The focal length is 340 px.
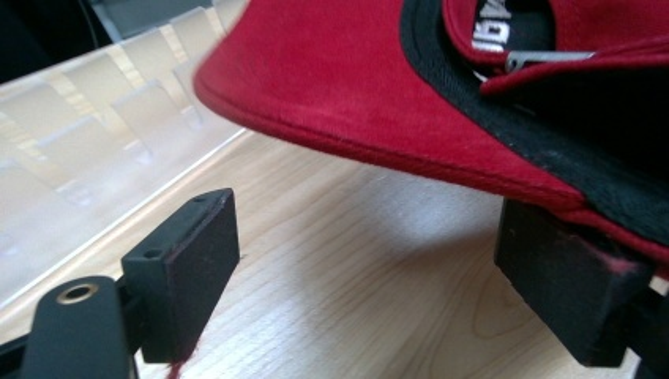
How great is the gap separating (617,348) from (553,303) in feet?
0.041

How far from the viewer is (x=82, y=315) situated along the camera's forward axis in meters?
0.057

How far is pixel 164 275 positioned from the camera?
0.065 meters

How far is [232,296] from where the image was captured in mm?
215

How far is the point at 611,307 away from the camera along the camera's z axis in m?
0.063

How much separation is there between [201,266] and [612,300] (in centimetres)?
8.3

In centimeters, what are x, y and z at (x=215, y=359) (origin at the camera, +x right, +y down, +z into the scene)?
(-6.2, 8.8, 17.7)

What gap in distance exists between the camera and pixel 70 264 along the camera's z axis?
0.197 meters

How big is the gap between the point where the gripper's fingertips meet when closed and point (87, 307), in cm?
7.7

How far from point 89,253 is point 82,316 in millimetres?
185

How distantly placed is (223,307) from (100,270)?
0.244 feet

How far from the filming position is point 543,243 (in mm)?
77

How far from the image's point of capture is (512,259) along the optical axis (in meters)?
0.087

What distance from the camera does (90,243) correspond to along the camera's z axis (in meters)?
0.212

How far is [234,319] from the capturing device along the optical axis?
201mm

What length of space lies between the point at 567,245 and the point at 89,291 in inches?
3.73

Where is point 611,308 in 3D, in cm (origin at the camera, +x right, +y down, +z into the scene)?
(5.1, 2.2, 6.3)

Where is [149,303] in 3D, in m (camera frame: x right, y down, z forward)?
(-0.036, 0.022, 0.066)
